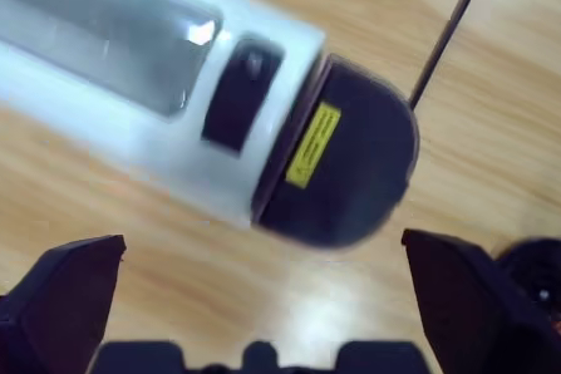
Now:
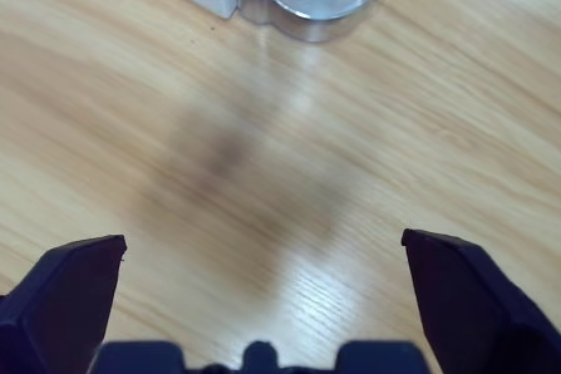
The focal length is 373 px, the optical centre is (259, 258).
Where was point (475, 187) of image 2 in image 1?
[404, 309]
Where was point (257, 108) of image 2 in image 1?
[276, 274]
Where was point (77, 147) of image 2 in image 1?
[174, 302]
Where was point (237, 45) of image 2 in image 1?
[262, 240]
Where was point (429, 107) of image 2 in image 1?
[374, 266]
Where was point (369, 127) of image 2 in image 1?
[341, 280]
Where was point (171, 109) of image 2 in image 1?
[227, 278]
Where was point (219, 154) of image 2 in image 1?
[256, 301]
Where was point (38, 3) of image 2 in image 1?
[146, 223]
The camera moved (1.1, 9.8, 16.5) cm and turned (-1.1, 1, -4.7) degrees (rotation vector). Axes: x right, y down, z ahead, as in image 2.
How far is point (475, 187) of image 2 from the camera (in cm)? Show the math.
Same point in image 1: (404, 309)
Lens distortion: small
Without the rotation = (404, 309) rotated by (1.1, -1, 4.7) degrees = (392, 313)
Disparity in y = 313 − 187 = 126 px
Pixels from centre = 313 − 258 = 55 px
Depth = (focal length × move down − pixels from centre × move ahead) / disparity = (373 × 9.8 − 55 × 16.5) / 126 = (3655.4 − 907.5) / 126 = 2747.9 / 126 = 21.8 cm
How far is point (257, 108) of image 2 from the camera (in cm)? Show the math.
Same point in image 1: (276, 274)
Lens distortion: small
Without the rotation = (276, 274) rotated by (1.1, -1, 4.7) degrees = (268, 268)
Disparity in y = 268 − 108 = 160 px
Pixels from centre = 268 − 258 = 10 px
Depth = (focal length × move down − pixels from centre × move ahead) / disparity = (373 × 9.8 − 10 × 16.5) / 160 = (3655.4 − 165) / 160 = 3490.4 / 160 = 21.8 cm
